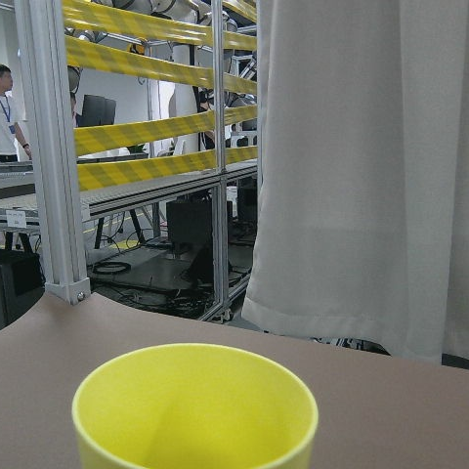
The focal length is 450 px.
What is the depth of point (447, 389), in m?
0.305
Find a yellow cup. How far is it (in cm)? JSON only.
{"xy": [175, 405], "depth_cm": 18.1}
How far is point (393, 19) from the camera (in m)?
0.813
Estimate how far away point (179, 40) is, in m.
1.967
